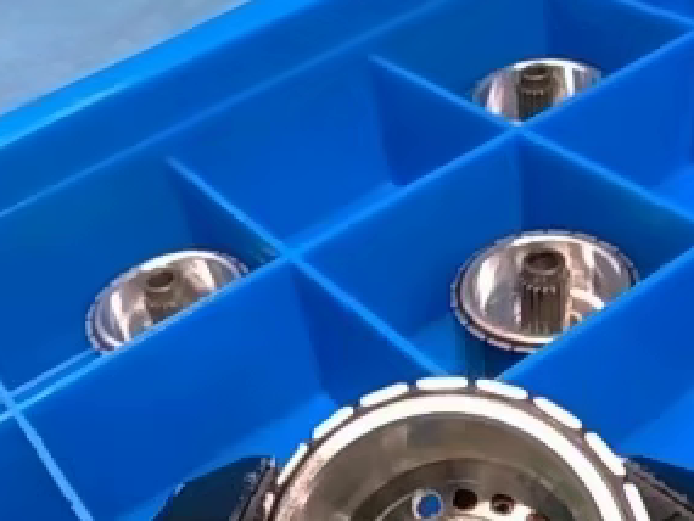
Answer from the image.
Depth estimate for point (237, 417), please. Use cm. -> Approx. 18.7 centimetres.
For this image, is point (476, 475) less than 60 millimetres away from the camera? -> No.
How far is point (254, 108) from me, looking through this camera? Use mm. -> Approx. 216 millimetres.
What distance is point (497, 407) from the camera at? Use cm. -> Approx. 8.8 centimetres.
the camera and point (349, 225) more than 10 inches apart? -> No.
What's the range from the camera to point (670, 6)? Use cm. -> Approx. 26.9 centimetres.
